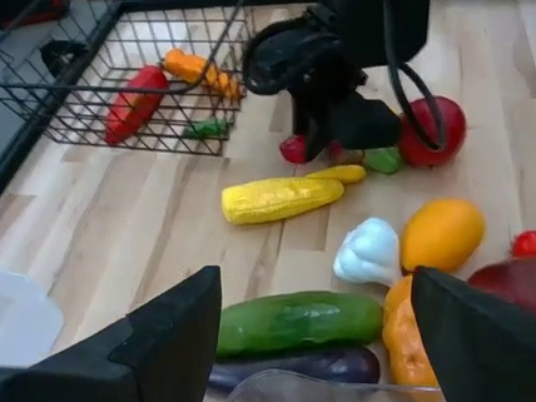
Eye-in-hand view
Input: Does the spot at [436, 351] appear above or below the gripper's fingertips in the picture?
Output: In the picture, the spot at [436, 351] is below the gripper's fingertips.
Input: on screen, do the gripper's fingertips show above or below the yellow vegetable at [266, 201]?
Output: The gripper's fingertips appear below the yellow vegetable at [266, 201] in the picture.
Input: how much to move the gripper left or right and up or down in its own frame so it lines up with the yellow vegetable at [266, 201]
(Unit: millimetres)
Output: You'd move 26 millimetres left and 68 millimetres down.
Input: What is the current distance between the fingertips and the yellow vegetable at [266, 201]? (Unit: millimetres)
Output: About 281 millimetres.
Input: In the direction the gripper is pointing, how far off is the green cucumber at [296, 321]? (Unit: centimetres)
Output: The green cucumber at [296, 321]: 17.1 centimetres.
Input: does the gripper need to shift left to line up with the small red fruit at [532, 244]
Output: No.
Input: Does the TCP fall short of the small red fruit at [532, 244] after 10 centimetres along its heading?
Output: Yes.
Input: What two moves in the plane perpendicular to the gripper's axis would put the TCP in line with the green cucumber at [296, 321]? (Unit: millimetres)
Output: You'd move 1 millimetre right and 132 millimetres down.
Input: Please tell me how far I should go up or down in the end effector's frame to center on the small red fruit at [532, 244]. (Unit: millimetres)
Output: Move the gripper 83 millimetres down.
